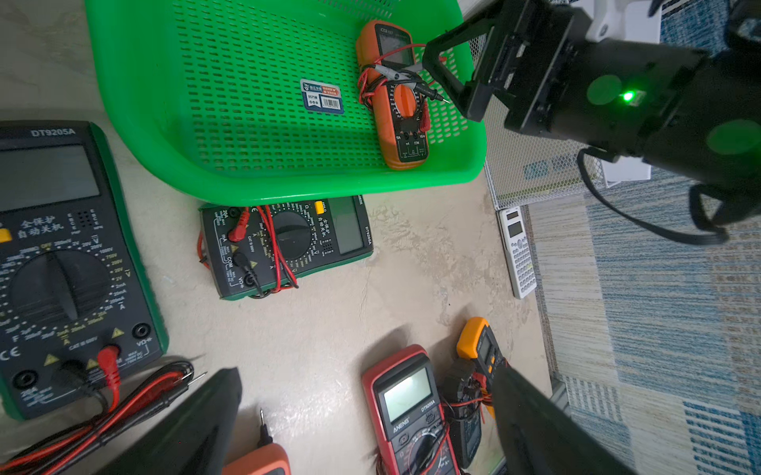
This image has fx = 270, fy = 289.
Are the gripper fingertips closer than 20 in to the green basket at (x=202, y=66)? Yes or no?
Yes.
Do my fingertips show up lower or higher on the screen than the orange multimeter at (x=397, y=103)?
Lower.
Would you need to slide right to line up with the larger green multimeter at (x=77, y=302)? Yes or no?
No.
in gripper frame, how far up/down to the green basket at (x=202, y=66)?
4.1 in up.
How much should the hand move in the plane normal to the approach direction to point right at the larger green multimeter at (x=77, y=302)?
7.4 in to the left and 1.2 in down.
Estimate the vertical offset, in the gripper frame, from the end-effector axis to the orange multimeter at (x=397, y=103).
2.8 in up.
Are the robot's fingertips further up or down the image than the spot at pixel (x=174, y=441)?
Up.
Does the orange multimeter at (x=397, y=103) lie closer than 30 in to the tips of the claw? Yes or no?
Yes.
